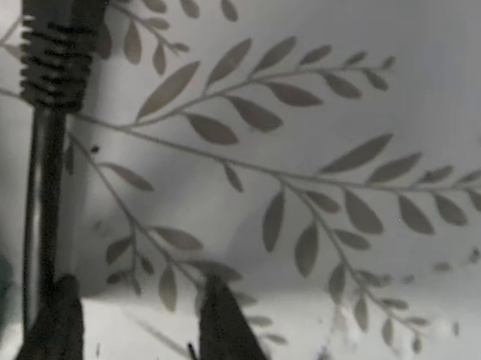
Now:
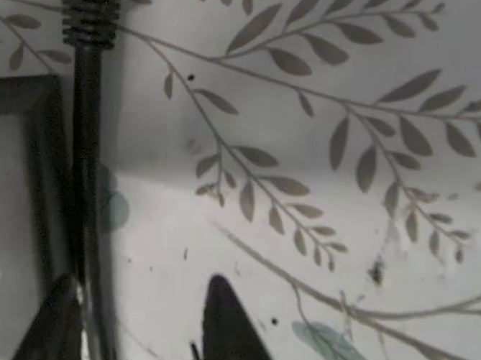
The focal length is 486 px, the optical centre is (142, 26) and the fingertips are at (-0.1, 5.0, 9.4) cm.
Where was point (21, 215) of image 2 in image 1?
out of view
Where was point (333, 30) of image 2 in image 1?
[263, 91]
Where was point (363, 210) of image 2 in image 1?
[304, 297]
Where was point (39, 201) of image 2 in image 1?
out of view
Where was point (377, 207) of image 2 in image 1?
[320, 293]
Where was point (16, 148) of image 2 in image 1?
out of view
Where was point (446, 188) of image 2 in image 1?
[400, 270]
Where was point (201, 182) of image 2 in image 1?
[113, 269]
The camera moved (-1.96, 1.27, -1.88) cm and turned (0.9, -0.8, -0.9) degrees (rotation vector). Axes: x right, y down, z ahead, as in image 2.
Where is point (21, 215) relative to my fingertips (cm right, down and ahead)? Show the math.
In image 1: out of view, so can't triangulate
Depth by eye ≈ 9.2 cm
Right of the camera ≈ -2.3 cm
Down from the camera ≈ 3.4 cm
From the fingertips = (right, down, depth) − fingertips = (-2.3, 3.4, 9.2) − (-0.1, 5.0, 9.4) = (-2.2, -1.6, -0.2) cm
Would the fingertips close on that exact spot? maybe
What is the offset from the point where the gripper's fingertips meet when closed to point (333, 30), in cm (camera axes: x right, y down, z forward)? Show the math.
In image 1: (263, 91)
Lens distortion: small
With the camera's turn undone = (263, 91) rotated by (-0.9, 0.8, 0.9) degrees = (269, 101)
Disparity in y = 101 − 30 = 71 px
Pixels from centre = 101 − 26 = 75 px
Depth = (focal length × move down − pixels from centre × move ahead) ÷ disparity = (486 × 1.27 − 75 × (-1.88)) ÷ 71 = (617.22 − (-141)) ÷ 71 = 758.22 ÷ 71 = 10.7 cm
Right of the camera = (x − centre x) × depth ÷ focal length = (333 − 142) × 10.7 ÷ 486 = 4.2 cm
Down from the camera = (y − centre y) × depth ÷ focal length = (30 − 26) × 10.7 ÷ 486 = 0.1 cm
From the fingertips = (right, down, depth) − fingertips = (4.2, 0.1, 10.7) − (-0.1, 5.0, 9.4) = (4.3, -4.9, 1.3) cm
Would the fingertips close on that exact spot? no
